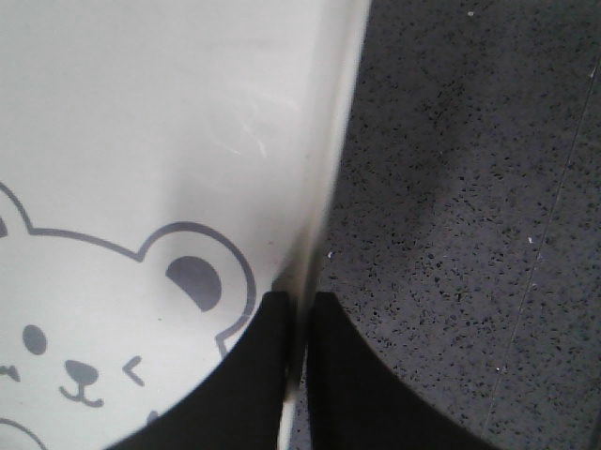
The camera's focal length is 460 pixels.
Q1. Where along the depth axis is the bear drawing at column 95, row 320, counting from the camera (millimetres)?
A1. Approximately 161 mm.

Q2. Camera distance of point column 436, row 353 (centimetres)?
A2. Approximately 26 cm.

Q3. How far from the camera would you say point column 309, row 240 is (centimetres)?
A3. Approximately 12 cm.

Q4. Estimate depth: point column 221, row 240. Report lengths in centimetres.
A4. The depth is 15 cm.

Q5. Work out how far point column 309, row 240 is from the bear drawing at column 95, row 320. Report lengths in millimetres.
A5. Estimated: 88 mm.

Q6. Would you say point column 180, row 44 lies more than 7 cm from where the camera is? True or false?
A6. true

